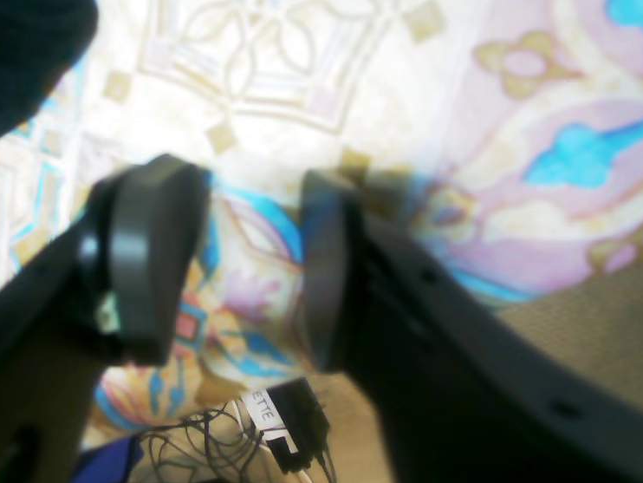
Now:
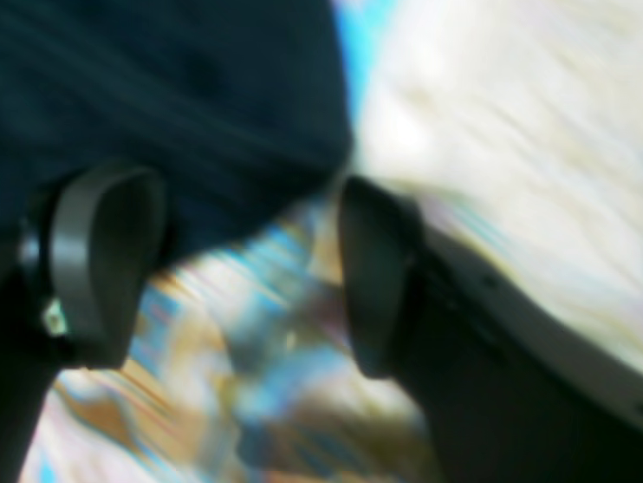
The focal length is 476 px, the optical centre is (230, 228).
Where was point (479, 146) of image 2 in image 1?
[141, 3]
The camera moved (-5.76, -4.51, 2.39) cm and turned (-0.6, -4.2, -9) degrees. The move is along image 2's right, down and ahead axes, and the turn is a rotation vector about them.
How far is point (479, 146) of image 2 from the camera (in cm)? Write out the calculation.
Same point in image 1: (141, 3)
Lens distortion: small
Without the rotation = (141, 3) rotated by (0.6, 4.2, 9) degrees = (213, -10)
Parallax in x = 213 - 479 = -266 px
Pixels from centre = 213 - 230 = -17 px
Depth = (focal length * move right - pixels from centre * move ahead) / parallax = (476 * (-5.76) - (-17) * 2.39) / (-266) = (-2741.76 - (-40.63)) / (-266) = -2701.13 / (-266) = 10.2 cm
